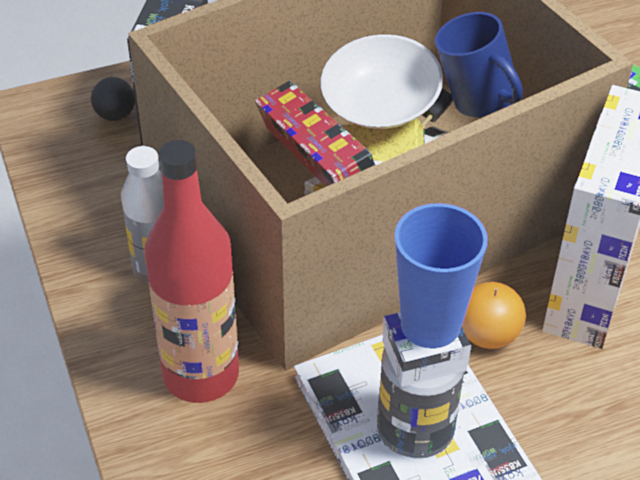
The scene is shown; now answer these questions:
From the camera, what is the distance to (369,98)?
1.309 metres

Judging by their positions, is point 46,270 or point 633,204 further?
point 46,270

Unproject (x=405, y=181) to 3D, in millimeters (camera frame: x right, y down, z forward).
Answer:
(78, -53, 1148)

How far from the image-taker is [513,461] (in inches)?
45.62

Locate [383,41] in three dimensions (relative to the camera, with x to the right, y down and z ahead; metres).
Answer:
(0.067, -0.209, 1.321)

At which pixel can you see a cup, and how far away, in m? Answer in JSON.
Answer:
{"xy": [435, 289], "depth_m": 0.990}

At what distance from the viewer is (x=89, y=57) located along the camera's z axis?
262.3cm

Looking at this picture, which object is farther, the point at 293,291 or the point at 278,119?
the point at 278,119

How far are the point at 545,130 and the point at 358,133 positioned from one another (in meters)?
0.199

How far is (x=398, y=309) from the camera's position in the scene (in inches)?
50.77

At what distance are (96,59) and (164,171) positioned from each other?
166.1 centimetres

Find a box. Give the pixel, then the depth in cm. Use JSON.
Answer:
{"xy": [599, 226], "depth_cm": 114.9}

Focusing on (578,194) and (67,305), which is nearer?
(578,194)

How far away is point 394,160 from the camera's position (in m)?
1.135

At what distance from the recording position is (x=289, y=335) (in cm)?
121.0

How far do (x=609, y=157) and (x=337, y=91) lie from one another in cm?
30.1

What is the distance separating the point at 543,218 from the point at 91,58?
1.517 meters

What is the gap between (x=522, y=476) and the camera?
1.148m

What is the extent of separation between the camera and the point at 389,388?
3.605 feet
